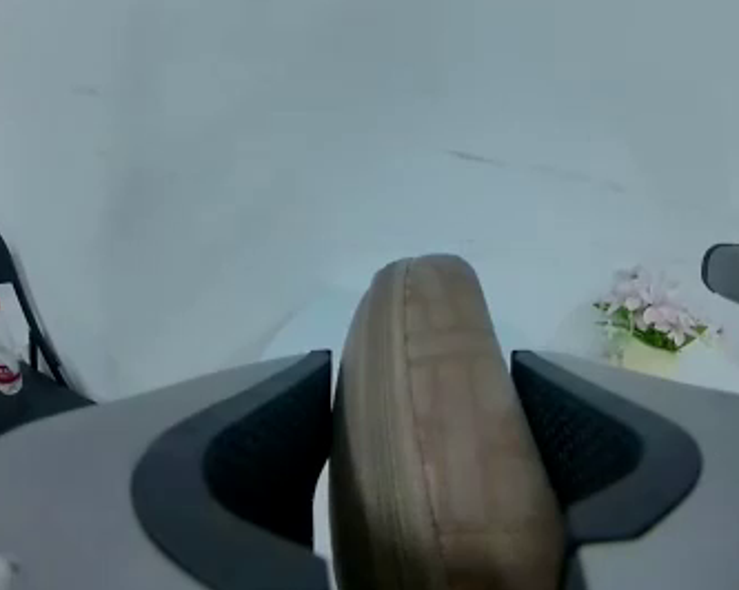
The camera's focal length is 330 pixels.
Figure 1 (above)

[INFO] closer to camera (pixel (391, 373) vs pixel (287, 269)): pixel (391, 373)
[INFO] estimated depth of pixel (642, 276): 464 mm
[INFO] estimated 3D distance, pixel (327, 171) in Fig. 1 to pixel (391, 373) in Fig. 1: 449 mm
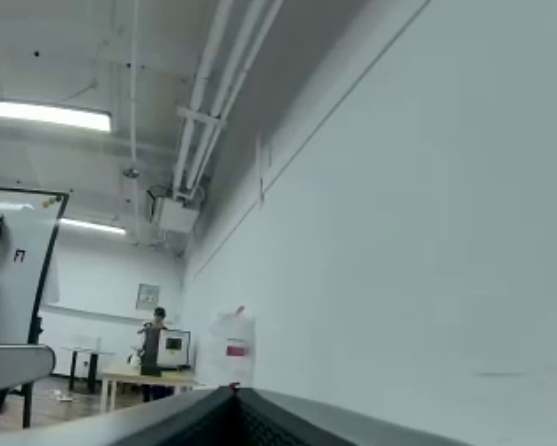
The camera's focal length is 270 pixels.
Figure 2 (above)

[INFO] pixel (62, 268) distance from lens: 3842 mm
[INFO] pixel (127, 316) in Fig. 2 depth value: 4085 mm
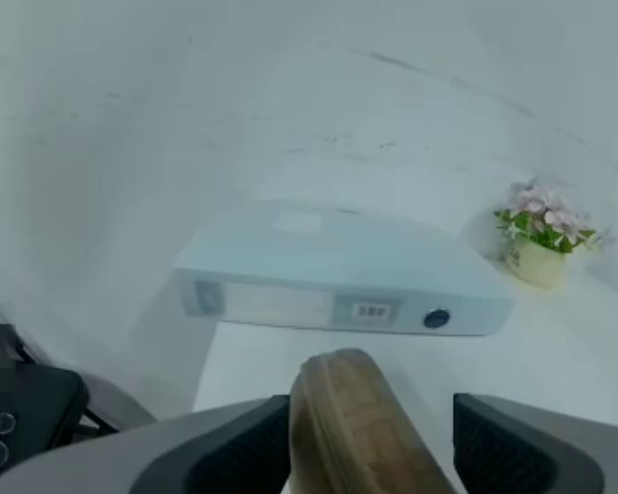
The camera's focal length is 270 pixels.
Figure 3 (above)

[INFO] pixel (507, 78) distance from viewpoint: 356 mm
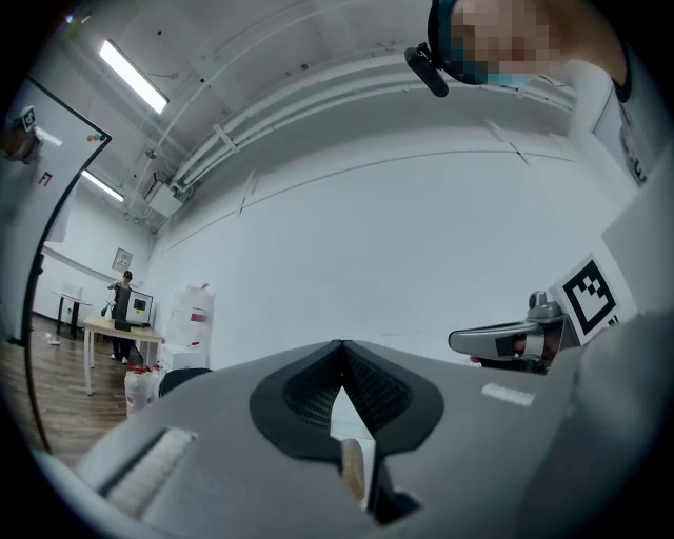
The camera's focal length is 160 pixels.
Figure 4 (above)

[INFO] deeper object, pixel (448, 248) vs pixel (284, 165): pixel (284, 165)
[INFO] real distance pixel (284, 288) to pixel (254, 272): 297 mm
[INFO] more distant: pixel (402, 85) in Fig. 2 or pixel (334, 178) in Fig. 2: pixel (334, 178) in Fig. 2
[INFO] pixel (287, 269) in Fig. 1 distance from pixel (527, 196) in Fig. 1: 402 mm
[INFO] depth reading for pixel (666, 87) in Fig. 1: 366 mm
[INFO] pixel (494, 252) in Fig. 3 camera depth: 486 mm
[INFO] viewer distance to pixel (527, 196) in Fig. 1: 468 mm
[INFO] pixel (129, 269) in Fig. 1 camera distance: 585 mm
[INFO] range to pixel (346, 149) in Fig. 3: 411 mm
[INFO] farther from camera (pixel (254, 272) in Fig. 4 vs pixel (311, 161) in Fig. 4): pixel (311, 161) in Fig. 4
